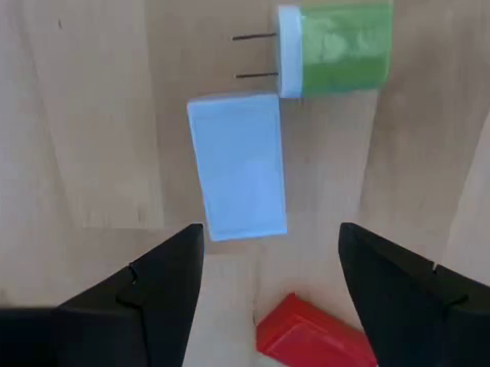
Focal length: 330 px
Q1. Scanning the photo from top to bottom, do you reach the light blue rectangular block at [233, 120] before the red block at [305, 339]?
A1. Yes

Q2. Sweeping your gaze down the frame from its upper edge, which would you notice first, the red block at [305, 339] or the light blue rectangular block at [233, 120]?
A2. The light blue rectangular block

